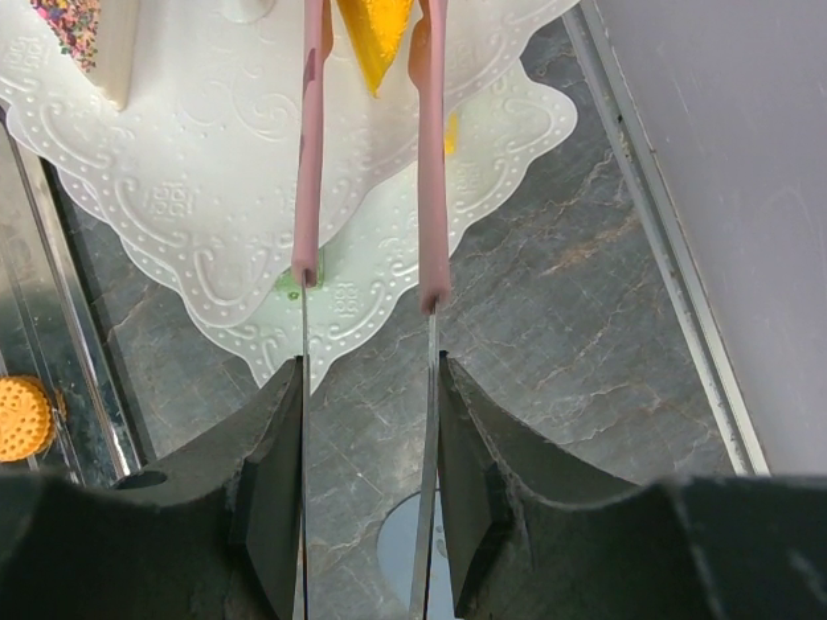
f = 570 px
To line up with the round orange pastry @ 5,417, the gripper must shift left.
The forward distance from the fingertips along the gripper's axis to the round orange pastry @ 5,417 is 7.6cm.
